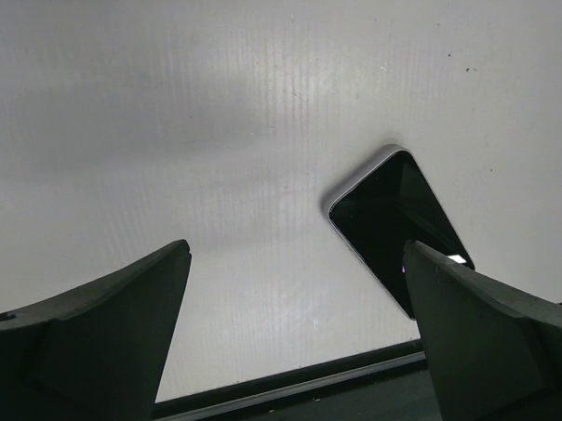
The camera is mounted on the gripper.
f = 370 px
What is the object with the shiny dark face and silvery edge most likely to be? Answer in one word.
Phone
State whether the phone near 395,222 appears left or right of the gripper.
Aligning the TCP with the phone near 395,222 requires a shift to the right.
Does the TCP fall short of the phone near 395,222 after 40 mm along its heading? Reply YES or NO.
YES
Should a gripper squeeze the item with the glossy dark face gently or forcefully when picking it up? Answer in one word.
Gently
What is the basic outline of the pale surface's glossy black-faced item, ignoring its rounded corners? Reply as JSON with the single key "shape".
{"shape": "rectangle"}
